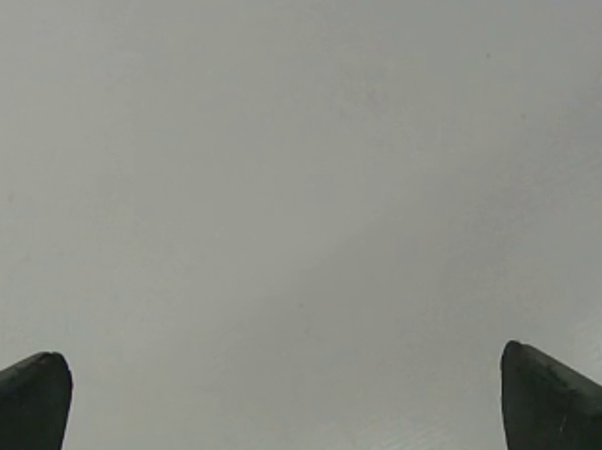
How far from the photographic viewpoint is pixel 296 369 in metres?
0.385

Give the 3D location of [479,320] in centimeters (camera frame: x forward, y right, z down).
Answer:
(35.3, 8.5, 4.6)

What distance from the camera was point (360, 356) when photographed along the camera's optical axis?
1.222 ft

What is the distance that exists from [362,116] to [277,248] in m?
0.086

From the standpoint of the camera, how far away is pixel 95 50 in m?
0.517

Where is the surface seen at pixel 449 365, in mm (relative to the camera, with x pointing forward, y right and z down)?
(352, 71, 67)

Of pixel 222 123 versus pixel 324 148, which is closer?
pixel 324 148

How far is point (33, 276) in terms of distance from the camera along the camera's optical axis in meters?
0.481

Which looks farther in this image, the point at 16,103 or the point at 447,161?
the point at 16,103

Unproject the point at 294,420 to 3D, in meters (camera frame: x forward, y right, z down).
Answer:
(0.377, -0.003, 0.100)

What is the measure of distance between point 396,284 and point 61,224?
23.2cm

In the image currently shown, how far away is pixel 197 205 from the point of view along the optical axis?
44.3 centimetres

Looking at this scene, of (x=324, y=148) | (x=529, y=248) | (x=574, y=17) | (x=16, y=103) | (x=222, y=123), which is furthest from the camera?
(x=16, y=103)

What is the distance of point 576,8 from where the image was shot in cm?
37.9

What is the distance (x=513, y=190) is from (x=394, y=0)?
0.442 ft

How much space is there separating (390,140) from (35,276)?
246 mm

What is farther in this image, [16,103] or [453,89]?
[16,103]

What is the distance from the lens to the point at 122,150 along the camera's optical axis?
0.480 meters

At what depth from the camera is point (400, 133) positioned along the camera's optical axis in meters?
0.400

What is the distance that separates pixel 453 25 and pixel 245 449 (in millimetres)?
250

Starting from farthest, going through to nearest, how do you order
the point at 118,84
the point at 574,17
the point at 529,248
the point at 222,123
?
the point at 118,84 → the point at 222,123 → the point at 574,17 → the point at 529,248

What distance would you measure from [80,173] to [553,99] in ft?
0.966

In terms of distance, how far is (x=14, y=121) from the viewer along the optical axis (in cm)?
53.0
